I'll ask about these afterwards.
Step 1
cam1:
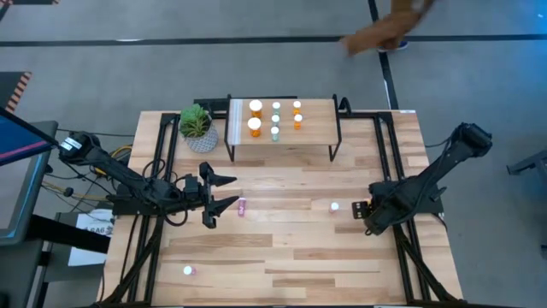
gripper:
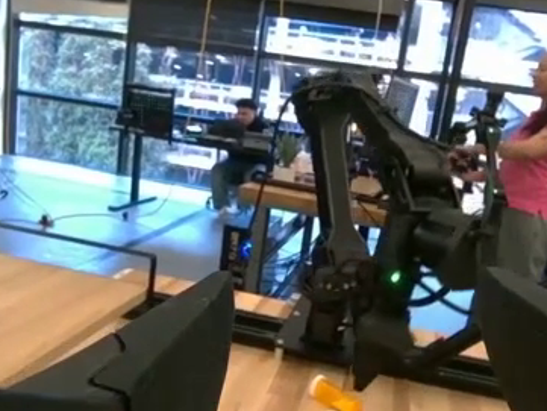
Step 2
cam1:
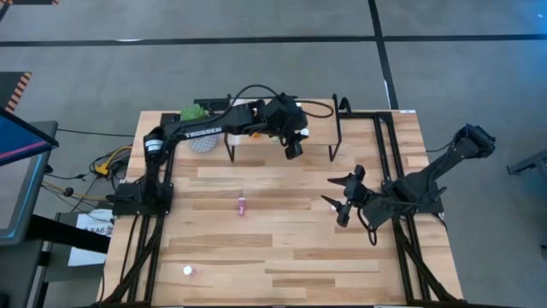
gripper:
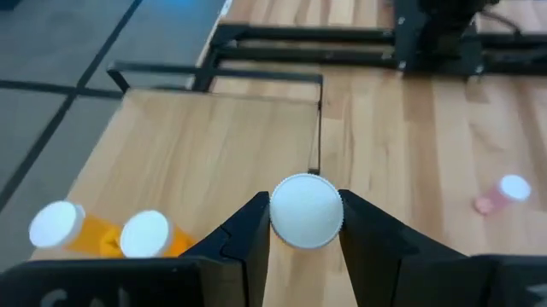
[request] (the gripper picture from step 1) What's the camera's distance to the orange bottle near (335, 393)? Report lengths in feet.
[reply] 1.9 ft
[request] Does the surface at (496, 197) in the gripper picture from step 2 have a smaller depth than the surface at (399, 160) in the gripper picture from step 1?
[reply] yes
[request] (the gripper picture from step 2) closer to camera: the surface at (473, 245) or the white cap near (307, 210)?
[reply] the white cap near (307, 210)
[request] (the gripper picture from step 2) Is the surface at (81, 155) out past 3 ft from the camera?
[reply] yes
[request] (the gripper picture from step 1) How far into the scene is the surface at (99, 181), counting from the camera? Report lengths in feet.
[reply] 15.6 ft
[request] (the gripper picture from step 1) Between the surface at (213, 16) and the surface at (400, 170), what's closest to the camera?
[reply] the surface at (400, 170)
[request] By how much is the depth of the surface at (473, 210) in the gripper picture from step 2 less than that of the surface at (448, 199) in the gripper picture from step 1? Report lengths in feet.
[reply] 0.7 ft
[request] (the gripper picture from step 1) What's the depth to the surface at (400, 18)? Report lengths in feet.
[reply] 12.9 ft
